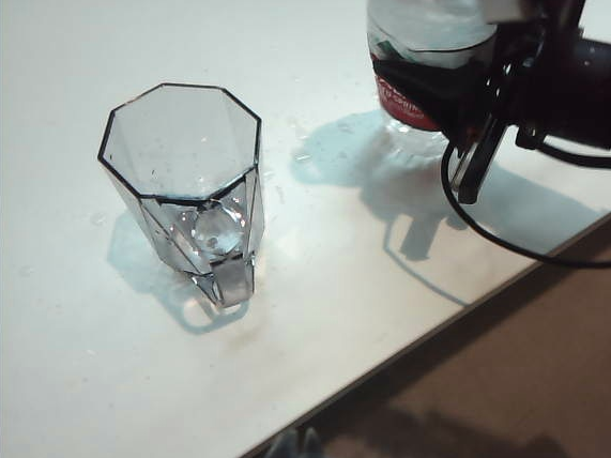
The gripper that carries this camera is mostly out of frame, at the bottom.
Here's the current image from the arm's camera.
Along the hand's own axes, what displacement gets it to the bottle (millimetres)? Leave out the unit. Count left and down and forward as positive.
(-58, -57, +228)
